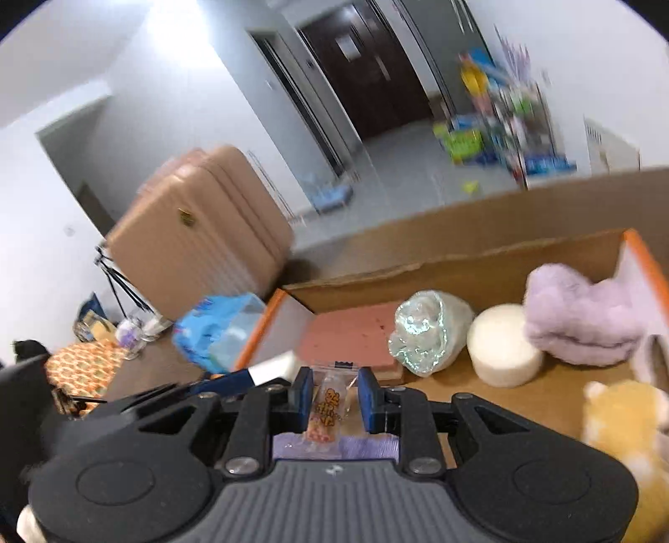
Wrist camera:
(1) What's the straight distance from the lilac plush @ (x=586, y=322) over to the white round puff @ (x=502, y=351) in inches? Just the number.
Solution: 2.5
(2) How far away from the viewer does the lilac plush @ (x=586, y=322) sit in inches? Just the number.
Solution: 5.9
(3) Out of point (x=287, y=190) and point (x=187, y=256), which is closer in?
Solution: point (x=187, y=256)
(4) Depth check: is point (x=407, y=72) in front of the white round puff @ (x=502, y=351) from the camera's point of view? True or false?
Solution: False.
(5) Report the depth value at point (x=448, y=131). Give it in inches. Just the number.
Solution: 94.6
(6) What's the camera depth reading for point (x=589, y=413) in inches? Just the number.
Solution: 5.0
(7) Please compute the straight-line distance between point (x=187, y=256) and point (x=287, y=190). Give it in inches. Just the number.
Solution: 96.4
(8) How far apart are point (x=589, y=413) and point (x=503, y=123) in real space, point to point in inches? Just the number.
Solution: 79.6
